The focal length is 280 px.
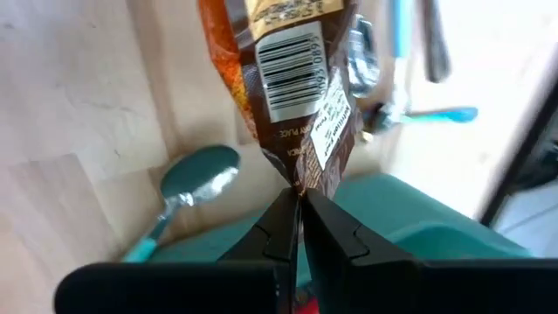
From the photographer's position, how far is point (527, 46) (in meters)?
0.26

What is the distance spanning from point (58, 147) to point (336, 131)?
138 mm

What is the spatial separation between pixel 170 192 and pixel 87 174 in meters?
0.04

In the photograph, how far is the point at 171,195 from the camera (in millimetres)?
173

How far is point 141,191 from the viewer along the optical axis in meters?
0.17

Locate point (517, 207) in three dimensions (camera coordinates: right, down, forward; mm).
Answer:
(342, 73, 404)

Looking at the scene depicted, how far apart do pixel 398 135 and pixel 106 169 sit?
221 mm

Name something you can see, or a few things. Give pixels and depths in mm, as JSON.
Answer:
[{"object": "brown-orange snack packet", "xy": [288, 79], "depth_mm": 93}, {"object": "teal spoon", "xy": [189, 185], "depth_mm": 171}]

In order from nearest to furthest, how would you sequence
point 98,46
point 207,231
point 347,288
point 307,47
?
1. point 347,288
2. point 307,47
3. point 98,46
4. point 207,231

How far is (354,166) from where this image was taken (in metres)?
0.24

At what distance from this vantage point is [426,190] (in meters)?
0.32

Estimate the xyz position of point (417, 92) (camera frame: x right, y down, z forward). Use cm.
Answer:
(11.3, -5.3, 23.1)

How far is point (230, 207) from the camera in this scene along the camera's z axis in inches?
8.24

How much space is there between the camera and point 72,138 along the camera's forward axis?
142 mm

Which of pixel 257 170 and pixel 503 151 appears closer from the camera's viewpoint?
pixel 257 170

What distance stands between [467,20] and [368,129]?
4.41 inches

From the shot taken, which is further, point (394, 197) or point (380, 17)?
point (394, 197)

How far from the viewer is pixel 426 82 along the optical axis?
9.01 inches
